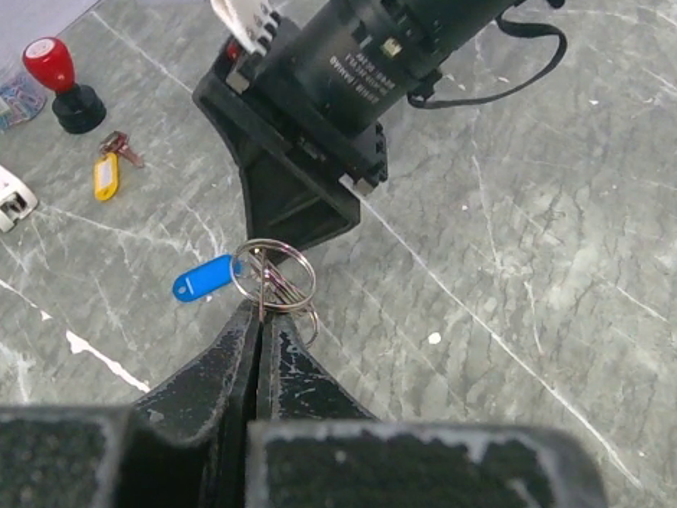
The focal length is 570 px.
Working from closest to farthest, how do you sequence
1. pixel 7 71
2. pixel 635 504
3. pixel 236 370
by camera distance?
pixel 236 370, pixel 635 504, pixel 7 71

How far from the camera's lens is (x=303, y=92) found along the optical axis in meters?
0.25

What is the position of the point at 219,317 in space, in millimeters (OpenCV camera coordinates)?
(-76, 41, 357)

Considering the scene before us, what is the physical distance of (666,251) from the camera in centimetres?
35.1

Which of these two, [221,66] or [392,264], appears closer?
[221,66]

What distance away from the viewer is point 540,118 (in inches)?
16.54

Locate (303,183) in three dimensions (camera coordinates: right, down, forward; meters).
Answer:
(-0.018, -0.035, 0.280)

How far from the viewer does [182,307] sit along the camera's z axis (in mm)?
364

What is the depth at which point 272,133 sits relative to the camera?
0.25 metres

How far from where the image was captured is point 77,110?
45.5cm

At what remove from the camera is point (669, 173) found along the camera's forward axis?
1.251 ft

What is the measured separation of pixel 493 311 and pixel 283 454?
0.32 meters

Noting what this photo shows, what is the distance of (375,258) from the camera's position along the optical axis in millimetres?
369

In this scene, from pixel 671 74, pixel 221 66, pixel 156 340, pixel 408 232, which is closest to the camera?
pixel 221 66

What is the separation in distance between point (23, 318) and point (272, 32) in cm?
26.1

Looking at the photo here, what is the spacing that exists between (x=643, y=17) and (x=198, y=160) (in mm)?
372

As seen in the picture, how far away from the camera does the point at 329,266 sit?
0.37 metres

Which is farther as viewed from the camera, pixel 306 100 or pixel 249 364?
pixel 306 100

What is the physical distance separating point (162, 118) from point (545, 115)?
303 mm

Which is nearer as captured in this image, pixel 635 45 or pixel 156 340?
pixel 156 340

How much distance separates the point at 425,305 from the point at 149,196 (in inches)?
8.81

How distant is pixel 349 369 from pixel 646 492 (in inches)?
6.14

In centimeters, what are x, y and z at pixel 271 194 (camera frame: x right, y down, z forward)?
(-3.5, -3.0, 28.6)
